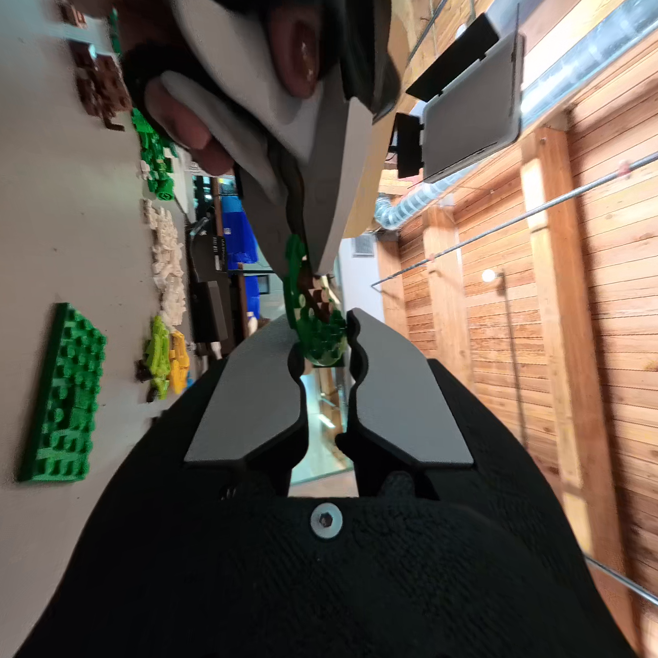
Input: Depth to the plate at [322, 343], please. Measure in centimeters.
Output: About 11.1 centimeters from the camera.
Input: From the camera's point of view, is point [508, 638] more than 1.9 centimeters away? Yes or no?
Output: yes
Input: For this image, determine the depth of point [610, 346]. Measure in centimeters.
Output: The camera is 208.0 centimeters from point [610, 346].
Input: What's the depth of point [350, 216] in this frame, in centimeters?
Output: I'd say 58.0 centimeters.
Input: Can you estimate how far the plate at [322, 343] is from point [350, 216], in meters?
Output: 0.529 meters
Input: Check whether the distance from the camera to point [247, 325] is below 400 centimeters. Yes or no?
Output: yes
